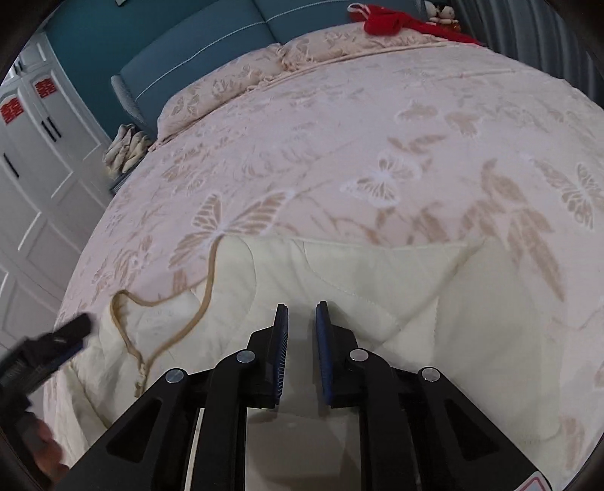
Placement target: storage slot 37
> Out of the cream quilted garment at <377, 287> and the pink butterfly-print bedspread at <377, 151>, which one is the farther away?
the pink butterfly-print bedspread
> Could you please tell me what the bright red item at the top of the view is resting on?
The bright red item is resting on the bed, near the pillows.
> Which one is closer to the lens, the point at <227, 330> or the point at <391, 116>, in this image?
the point at <227, 330>
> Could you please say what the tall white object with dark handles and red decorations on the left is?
It is a white wardrobe or cabinet with panelled doors.
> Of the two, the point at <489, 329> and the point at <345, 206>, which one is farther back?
the point at <345, 206>
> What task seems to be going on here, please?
Folding or arranging a cream fabric item
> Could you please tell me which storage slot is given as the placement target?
Slot 37
